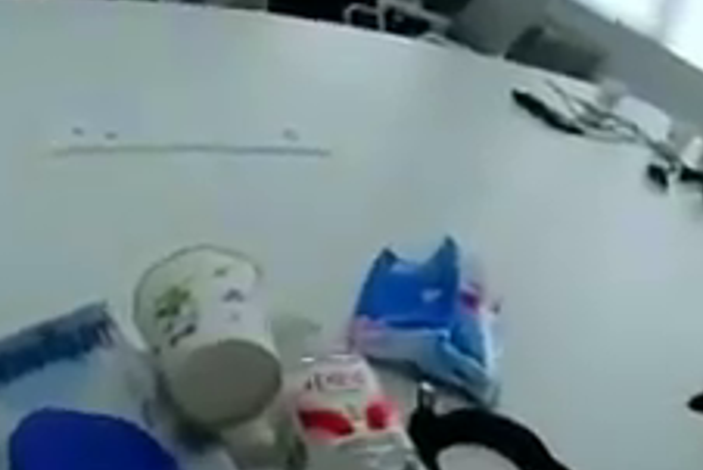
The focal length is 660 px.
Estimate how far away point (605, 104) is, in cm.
145.7
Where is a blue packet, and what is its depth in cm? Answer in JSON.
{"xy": [427, 309], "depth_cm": 46.8}
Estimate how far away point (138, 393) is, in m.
0.330
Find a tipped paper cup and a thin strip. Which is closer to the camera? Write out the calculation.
Tipped paper cup: at (209, 334), depth ~ 30.0 cm
Thin strip: at (194, 141), depth ~ 61.1 cm
Compare the depths: 30.0 < 61.1
Closer: tipped paper cup
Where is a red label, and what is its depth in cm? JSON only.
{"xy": [340, 412], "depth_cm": 30.6}
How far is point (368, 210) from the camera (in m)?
0.604
